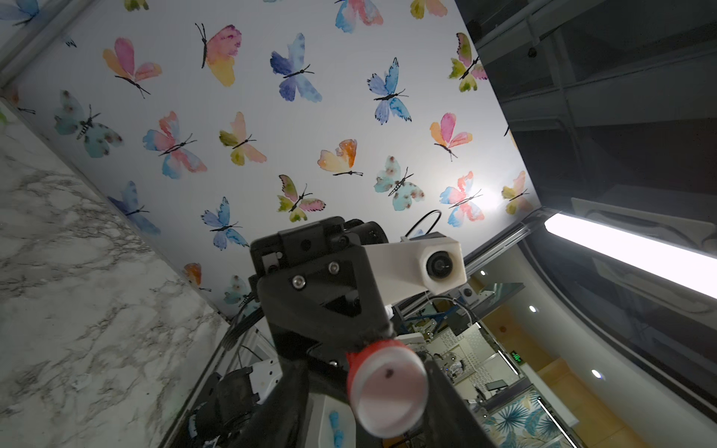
> Tell me the distance from the viewpoint to the surface at [617, 42]. A rough figure will do. Don't use digits.
one hundred eighty-eight centimetres
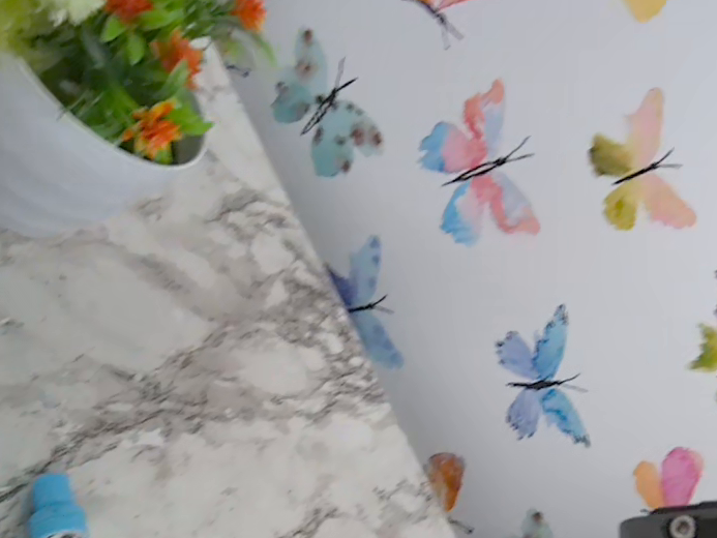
> Tell me the distance from the viewpoint to the surface at [407, 213]. A rough figure will do. Don't use digits.
eighty centimetres
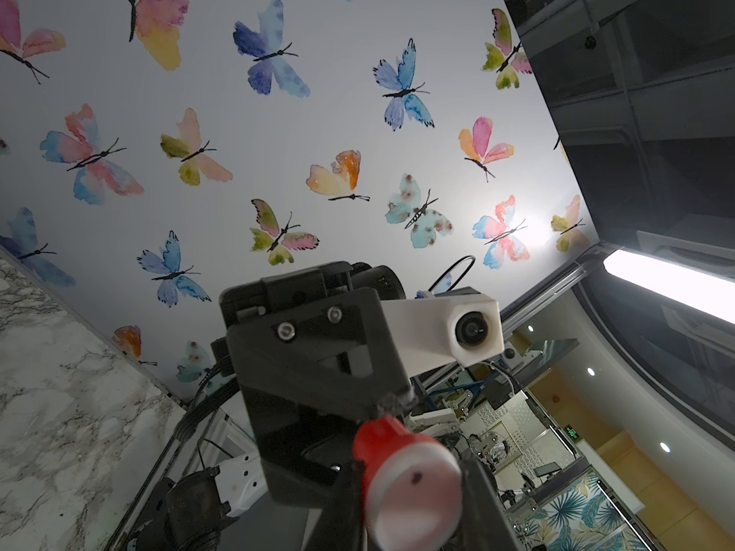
> Tell me the distance from the viewpoint to the surface at [106, 168]. A rough figure will do. Don't use digits.
sixty-five centimetres
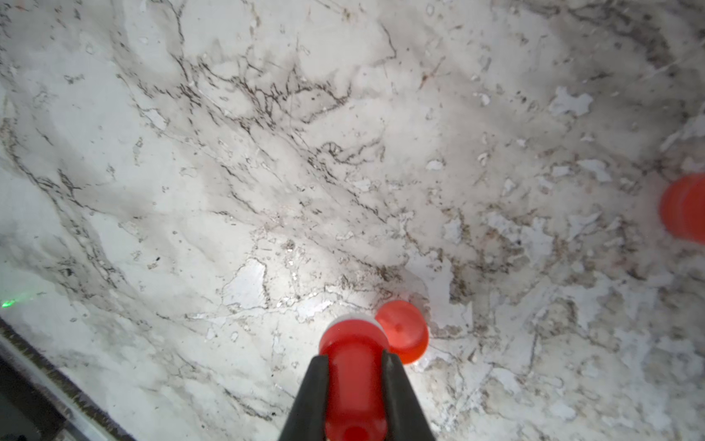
> Tell me the distance from the viewpoint to the surface at [528, 202]. A rough figure will do. Don't use digits.
twelve centimetres
